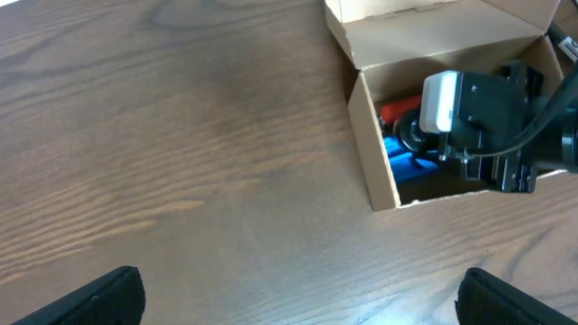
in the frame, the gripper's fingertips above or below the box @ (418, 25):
Below.
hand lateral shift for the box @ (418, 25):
0.138 m right.
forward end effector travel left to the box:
0.348 m.
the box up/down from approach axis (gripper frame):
0.043 m up.
